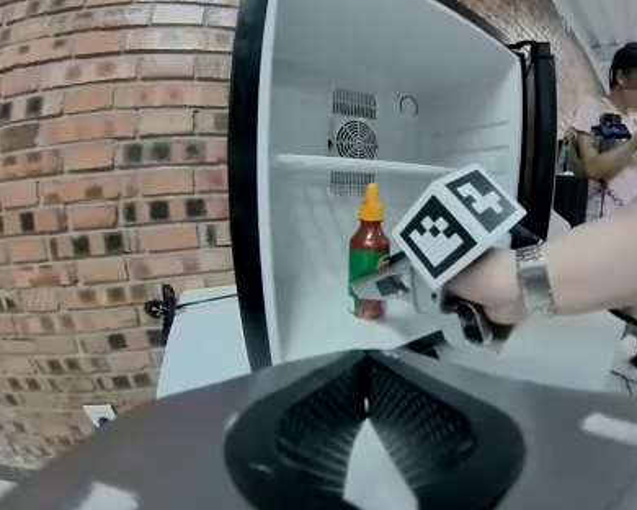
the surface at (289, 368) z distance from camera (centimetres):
7.6
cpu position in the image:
cpu not visible
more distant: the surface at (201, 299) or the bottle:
surface at (201, 299)
